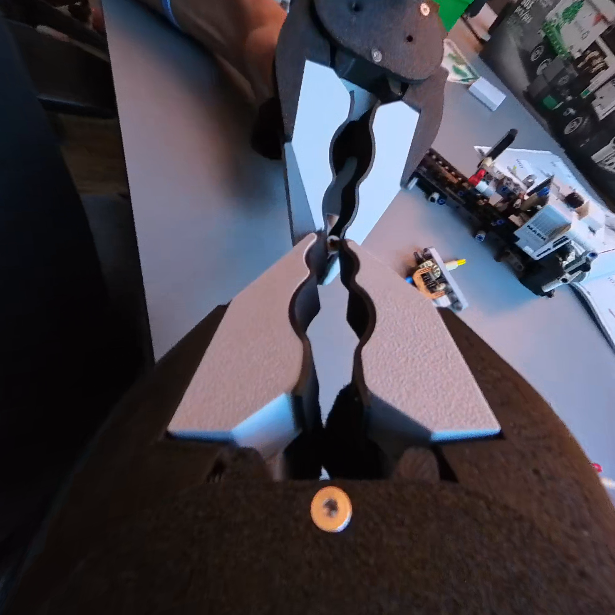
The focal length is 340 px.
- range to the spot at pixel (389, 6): 15.0 cm
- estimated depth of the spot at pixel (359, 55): 14.8 cm
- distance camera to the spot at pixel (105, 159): 103.9 cm
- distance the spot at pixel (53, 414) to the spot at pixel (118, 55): 24.7 cm
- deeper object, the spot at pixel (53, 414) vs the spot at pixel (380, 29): The spot at pixel (53, 414)
